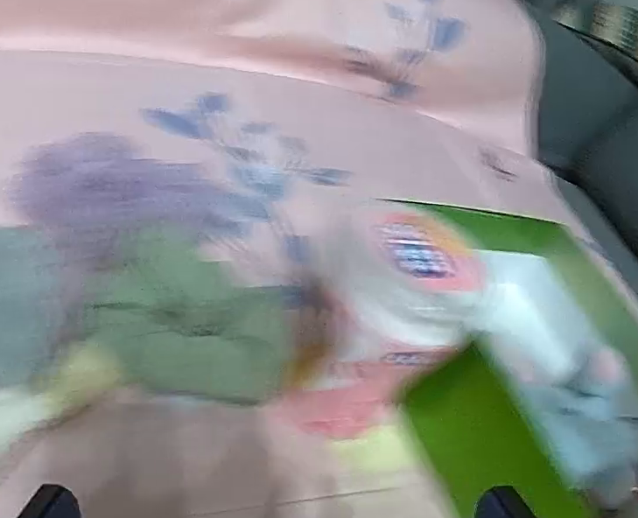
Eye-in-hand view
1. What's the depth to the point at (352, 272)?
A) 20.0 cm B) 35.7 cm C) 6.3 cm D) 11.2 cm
A) 20.0 cm
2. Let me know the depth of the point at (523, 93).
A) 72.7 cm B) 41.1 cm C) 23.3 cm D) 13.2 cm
A) 72.7 cm
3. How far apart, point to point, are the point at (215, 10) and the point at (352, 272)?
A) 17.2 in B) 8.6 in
A) 17.2 in
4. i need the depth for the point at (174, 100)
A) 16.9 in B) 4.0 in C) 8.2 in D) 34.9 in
A) 16.9 in
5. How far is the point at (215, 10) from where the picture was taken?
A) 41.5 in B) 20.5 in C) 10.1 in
B) 20.5 in
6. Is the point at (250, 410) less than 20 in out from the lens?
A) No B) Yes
B) Yes
